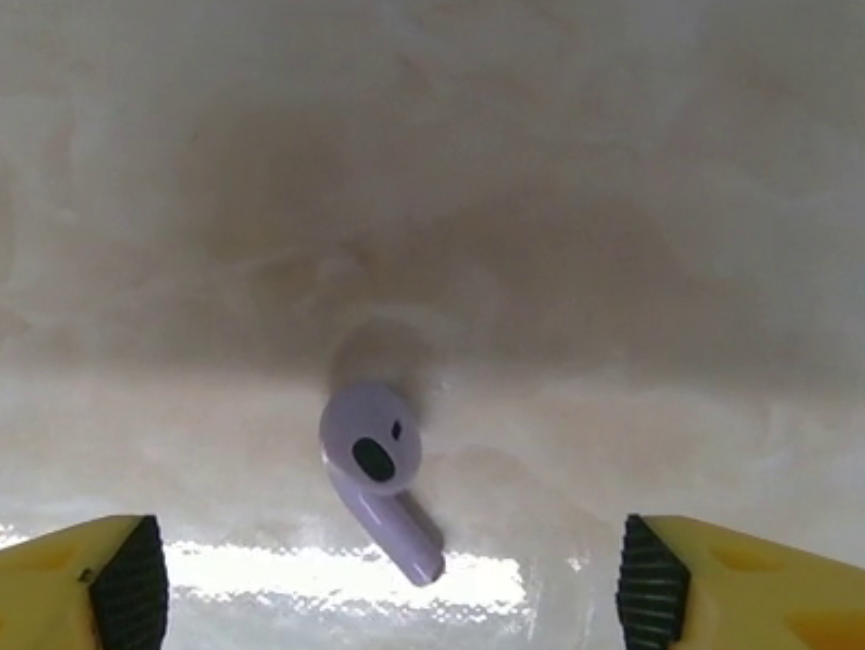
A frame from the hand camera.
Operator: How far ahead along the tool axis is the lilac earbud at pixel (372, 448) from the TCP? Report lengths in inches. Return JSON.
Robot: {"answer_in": 1}
